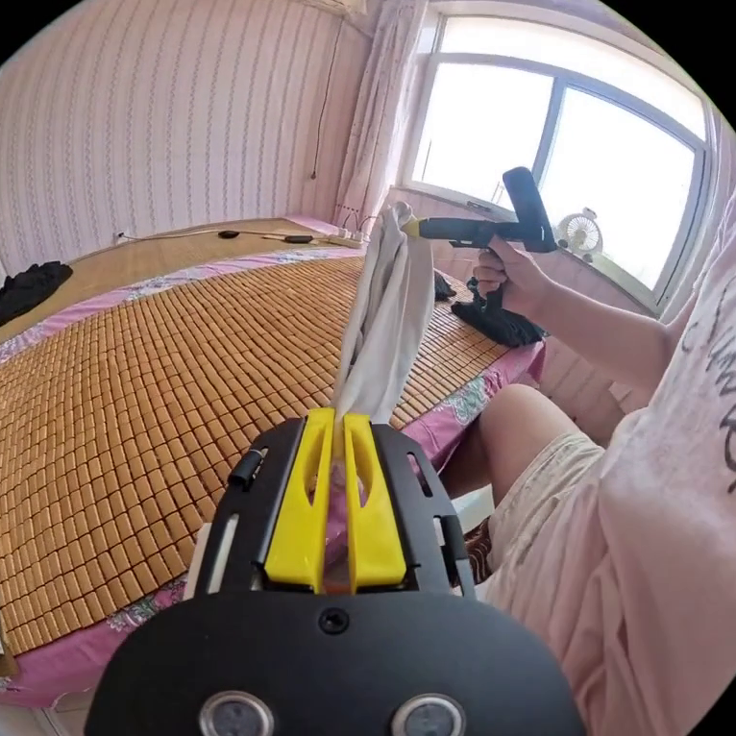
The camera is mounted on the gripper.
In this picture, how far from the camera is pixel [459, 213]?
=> 1.767 m
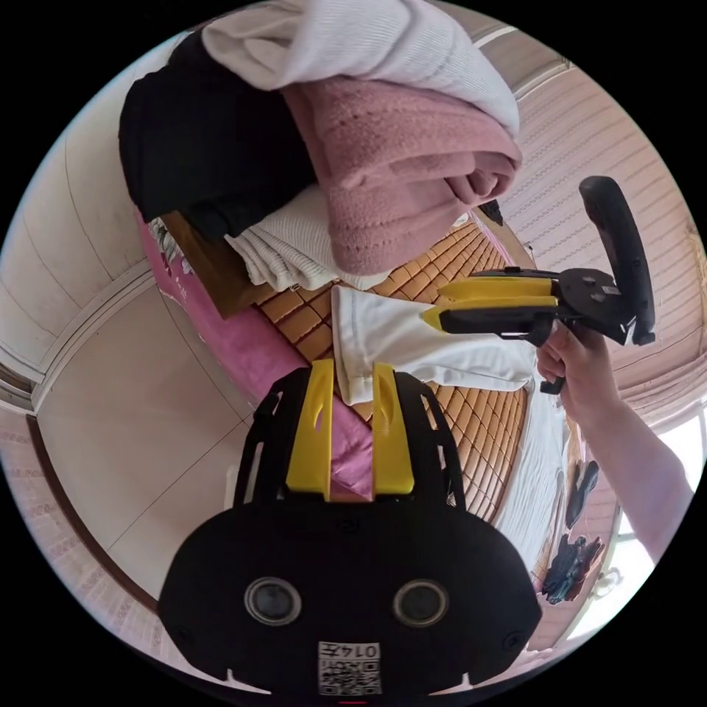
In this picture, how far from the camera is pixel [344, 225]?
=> 0.070 m
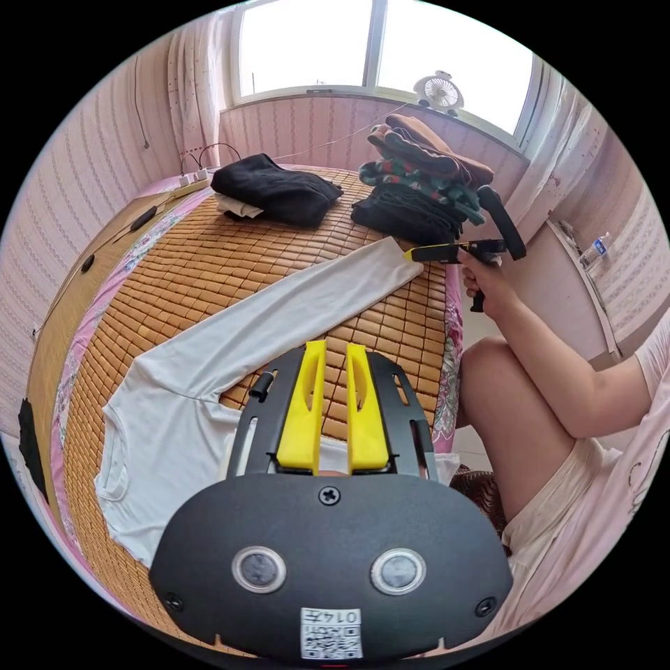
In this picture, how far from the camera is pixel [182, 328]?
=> 0.314 m
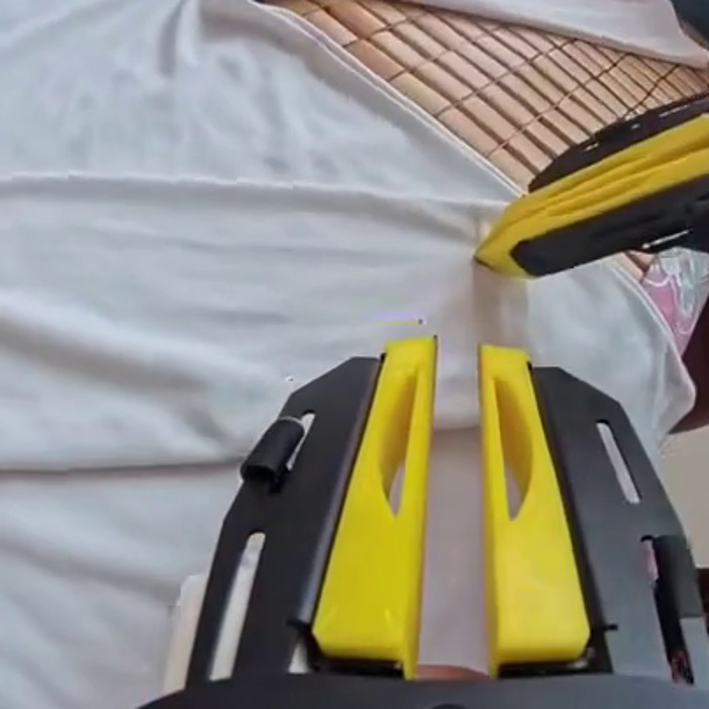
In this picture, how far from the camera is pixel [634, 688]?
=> 0.044 m
